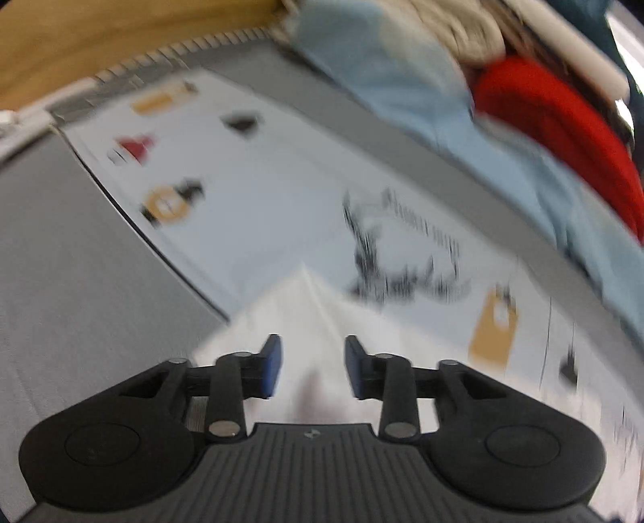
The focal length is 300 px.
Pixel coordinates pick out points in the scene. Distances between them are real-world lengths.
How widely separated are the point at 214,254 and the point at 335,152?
0.815ft

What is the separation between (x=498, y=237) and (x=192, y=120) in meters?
0.52

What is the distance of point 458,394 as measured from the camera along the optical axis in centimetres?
7.2

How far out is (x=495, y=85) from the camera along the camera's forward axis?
43.4 centimetres

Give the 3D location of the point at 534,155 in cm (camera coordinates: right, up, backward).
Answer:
(44.1, 23.1, -45.2)

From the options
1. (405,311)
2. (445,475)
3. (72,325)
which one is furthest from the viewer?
(405,311)

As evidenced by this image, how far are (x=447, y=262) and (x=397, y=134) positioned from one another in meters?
0.29

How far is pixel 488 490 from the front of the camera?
0.123 ft

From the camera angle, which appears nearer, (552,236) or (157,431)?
(157,431)

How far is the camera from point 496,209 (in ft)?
1.51

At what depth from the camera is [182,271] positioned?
0.28 m

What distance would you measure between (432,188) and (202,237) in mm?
347

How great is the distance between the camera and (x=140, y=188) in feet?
1.04

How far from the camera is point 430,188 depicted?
1.434ft

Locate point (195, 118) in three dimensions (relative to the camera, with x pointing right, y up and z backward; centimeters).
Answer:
(-19.2, 24.4, -41.1)

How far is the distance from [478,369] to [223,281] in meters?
0.29

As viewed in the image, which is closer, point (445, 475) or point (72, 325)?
point (445, 475)

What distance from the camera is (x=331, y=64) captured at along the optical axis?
521 mm

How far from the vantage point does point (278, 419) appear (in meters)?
0.23

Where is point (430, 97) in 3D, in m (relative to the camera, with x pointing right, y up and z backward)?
(0.223, 0.334, -0.480)

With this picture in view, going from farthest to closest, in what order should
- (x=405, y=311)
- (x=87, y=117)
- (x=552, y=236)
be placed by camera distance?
(x=552, y=236) > (x=87, y=117) > (x=405, y=311)

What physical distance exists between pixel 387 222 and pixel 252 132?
9.56 inches
